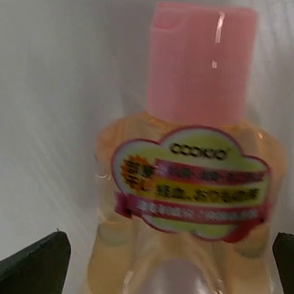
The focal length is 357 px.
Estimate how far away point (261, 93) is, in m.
0.13
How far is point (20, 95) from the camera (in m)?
0.14
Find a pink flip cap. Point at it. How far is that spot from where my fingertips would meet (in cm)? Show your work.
Where the fingertips would meet: at (173, 241), depth ≈ 14.9 cm
Pink flip cap: at (200, 64), depth ≈ 9.5 cm
Forward = object depth - fingertip depth = 9.5 - 14.9 = -5.4 cm
Right of the fingertips ≈ 0.8 cm
Down from the fingertips ≈ -5.4 cm
Total distance = sqrt(forward^2 + right^2 + down^2) = sqrt((-5.4)^2 + 0.8^2 + (-5.4)^2) = 7.7 cm
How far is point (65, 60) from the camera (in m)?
0.14
